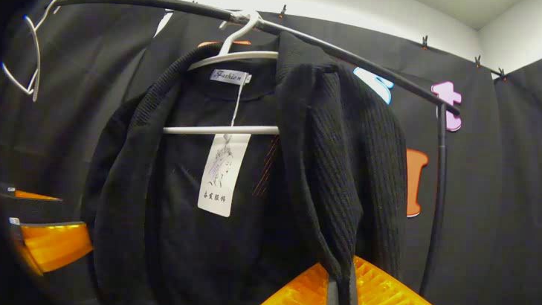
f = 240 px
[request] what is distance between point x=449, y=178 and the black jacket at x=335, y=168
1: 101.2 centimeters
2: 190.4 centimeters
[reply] 1
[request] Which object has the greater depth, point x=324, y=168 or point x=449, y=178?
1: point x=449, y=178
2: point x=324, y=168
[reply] 1
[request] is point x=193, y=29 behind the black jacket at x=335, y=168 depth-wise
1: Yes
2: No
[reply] 1
